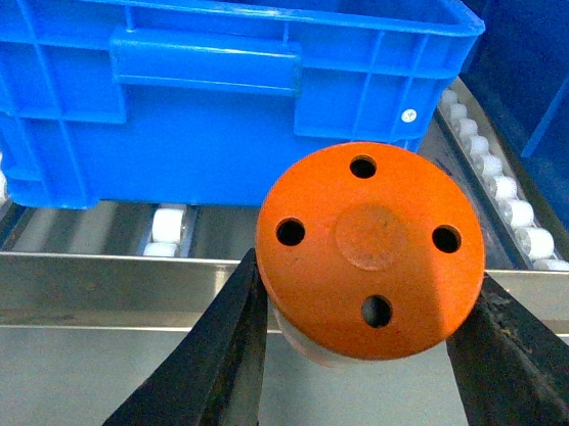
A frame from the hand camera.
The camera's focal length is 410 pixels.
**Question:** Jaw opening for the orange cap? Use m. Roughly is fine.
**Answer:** 0.04 m

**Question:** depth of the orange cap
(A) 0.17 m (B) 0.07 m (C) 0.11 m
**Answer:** (B)

